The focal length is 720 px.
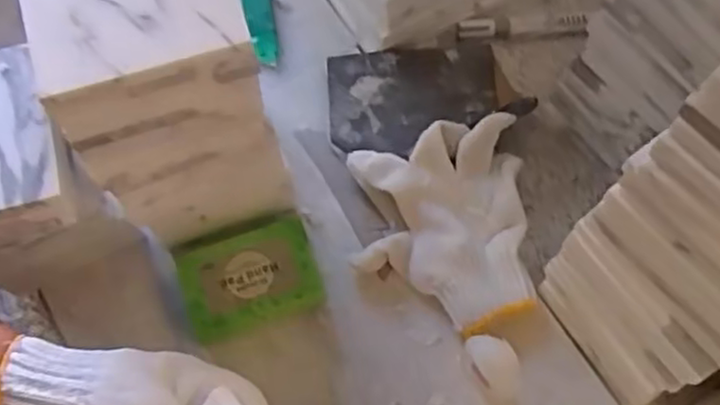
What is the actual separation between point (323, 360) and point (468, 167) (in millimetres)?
176

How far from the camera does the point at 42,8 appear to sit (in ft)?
1.141

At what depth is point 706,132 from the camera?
0.260m

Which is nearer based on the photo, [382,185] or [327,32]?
[382,185]

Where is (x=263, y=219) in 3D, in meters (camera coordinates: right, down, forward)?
(-0.070, 0.012, 0.520)

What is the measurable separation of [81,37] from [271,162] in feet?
0.490

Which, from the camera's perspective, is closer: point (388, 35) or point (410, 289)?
point (410, 289)

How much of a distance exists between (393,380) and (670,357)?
0.600ft

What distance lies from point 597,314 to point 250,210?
0.798 ft

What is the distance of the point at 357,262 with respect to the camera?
1.692 feet

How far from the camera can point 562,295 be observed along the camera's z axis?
0.485 m

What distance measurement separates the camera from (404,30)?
1.915 feet

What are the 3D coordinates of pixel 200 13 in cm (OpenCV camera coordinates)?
(-7.6, -9.0, 34.4)

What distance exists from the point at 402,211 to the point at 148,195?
18.5cm

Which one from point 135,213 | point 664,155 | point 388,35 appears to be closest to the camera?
point 664,155

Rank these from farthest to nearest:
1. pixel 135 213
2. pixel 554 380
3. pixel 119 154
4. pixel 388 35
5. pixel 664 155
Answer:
pixel 388 35, pixel 554 380, pixel 135 213, pixel 119 154, pixel 664 155

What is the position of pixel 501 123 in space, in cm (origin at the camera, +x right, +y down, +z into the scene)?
(10.4, -5.8, 52.9)

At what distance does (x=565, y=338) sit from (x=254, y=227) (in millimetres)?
232

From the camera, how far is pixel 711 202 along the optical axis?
28.3cm

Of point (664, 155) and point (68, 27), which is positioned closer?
point (664, 155)

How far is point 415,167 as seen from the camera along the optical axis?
527 millimetres

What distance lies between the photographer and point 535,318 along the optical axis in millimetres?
494

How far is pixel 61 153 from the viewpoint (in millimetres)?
403
